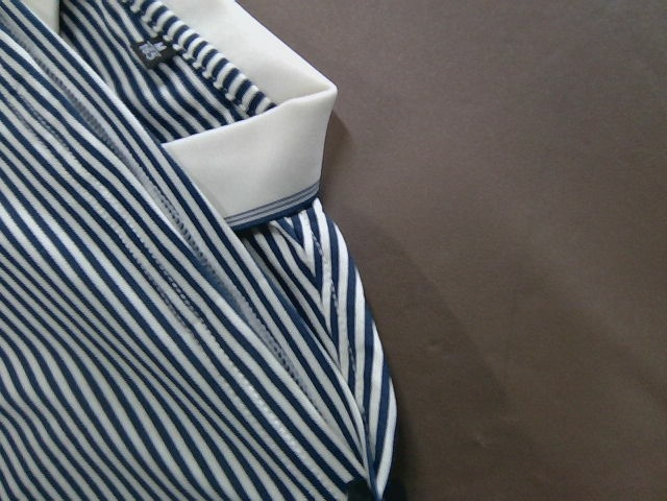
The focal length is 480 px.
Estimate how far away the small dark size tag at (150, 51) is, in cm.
18.6
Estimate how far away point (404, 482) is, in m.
0.17
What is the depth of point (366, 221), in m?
0.18
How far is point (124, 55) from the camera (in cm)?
20.1
